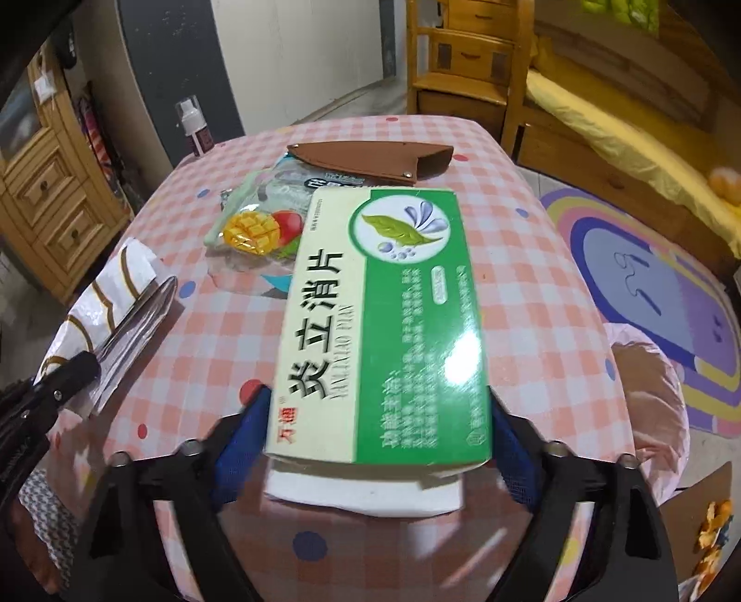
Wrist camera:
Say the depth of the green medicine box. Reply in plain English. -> Its depth is about 11.1 cm.
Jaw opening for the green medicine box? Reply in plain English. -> About 8.0 cm.
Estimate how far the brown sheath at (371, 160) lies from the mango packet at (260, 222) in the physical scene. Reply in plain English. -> Roughly 10.0 cm.
